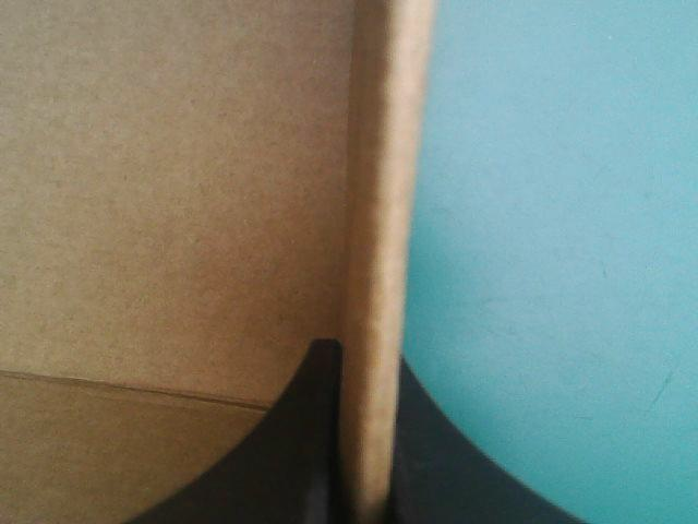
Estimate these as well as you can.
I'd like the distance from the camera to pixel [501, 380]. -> 24.4 cm.
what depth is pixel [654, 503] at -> 24.3 cm.
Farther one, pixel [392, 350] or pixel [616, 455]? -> Pixel [616, 455].
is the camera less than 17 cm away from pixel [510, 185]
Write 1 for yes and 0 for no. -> 0
